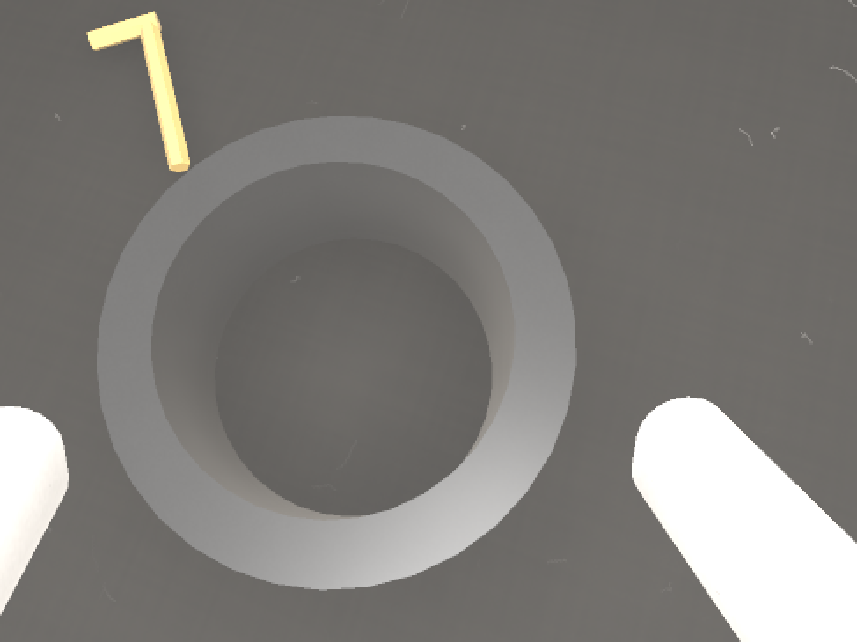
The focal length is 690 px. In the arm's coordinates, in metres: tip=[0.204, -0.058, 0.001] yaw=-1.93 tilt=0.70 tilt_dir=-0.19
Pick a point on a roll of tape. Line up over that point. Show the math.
Roll of tape: pixel (268, 224)
Going straight down, the gripper lands at: (383, 472)
Gap right in the image ~ -0.026 m
Gap up in the image ~ 0.062 m
Image right, in the arm's axes = (cos(yaw), sin(yaw)) = (cos(-1.93), sin(-1.93)) = (-0.352, -0.936)
Image up, in the arm's axes = (-sin(yaw), cos(yaw)) = (0.936, -0.352)
Move = gap right * image right + gap up * image up = -0.026 * (-0.352, -0.936) + 0.062 * (0.936, -0.352) = (0.067, 0.003) m
Goal = tip + move = (0.204, -0.058) + (0.067, 0.003) = (0.271, -0.055) m
Distance to move = sqrt(0.067**2 + 0.003**2) = 0.067 m
Lined up to begin with (within 0.02 m)? 0.067 >= 0.02, so no
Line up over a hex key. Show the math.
Hex key: pixel (157, 78)
Going straight down, the gripper lands at: (383, 472)
Gap right in the image ~ -0.067 m
Gap up in the image ~ 0.122 m
Image right, in the arm's axes = (cos(yaw), sin(yaw)) = (cos(-1.93), sin(-1.93)) = (-0.352, -0.936)
Image up, in the arm's axes = (-sin(yaw), cos(yaw)) = (0.936, -0.352)
Move = gap right * image right + gap up * image up = -0.067 * (-0.352, -0.936) + 0.122 * (0.936, -0.352) = (0.138, 0.020) m
Goal = tip + move = (0.204, -0.058) + (0.138, 0.020) = (0.342, -0.038) m
Distance to move = sqrt(0.138**2 + 0.020**2) = 0.139 m
Lined up to begin with (within 0.02 m)? 0.139 >= 0.02, so no
